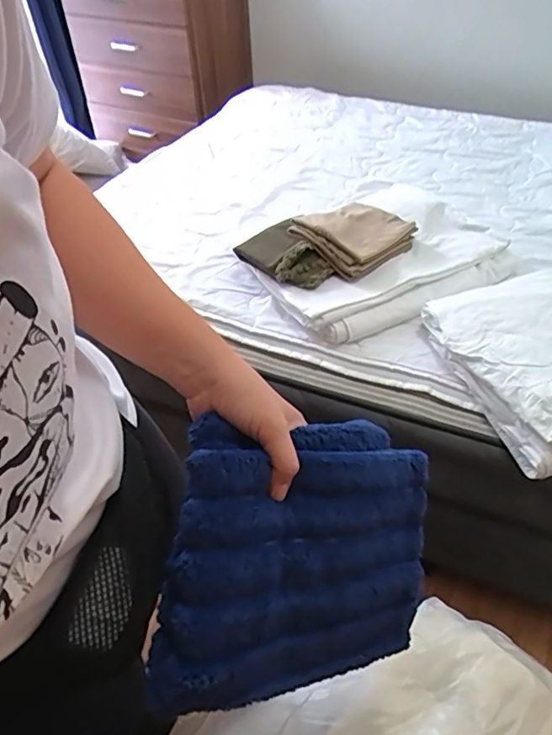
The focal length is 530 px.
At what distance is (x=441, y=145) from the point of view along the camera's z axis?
1.685 metres

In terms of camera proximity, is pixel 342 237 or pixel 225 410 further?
pixel 342 237

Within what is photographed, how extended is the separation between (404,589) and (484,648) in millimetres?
222

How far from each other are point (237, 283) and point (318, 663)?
0.823 m

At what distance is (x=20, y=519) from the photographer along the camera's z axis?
23.0 centimetres

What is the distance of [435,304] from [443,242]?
0.251 meters

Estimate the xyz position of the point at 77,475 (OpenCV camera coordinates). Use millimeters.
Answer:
(-121, 66, 326)

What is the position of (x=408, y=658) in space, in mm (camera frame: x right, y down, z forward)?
(143, 314, 574)

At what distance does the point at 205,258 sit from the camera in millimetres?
1190

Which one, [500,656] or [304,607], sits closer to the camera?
[304,607]

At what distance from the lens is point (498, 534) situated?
945 mm

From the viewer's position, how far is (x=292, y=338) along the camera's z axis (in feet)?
3.245

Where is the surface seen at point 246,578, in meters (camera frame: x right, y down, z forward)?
(-0.019, 0.134, 0.338)

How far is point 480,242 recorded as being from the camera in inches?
44.18

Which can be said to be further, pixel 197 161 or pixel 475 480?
pixel 197 161

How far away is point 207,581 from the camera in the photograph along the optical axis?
0.321m

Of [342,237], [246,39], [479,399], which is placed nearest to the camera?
[479,399]

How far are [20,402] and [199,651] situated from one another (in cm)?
20.0

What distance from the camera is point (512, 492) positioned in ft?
2.888

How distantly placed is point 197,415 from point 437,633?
0.407m

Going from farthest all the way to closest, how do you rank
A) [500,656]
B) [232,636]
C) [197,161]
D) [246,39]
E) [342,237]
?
1. [246,39]
2. [197,161]
3. [342,237]
4. [500,656]
5. [232,636]

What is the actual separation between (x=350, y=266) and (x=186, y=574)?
2.575ft

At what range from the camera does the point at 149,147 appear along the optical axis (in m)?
2.348
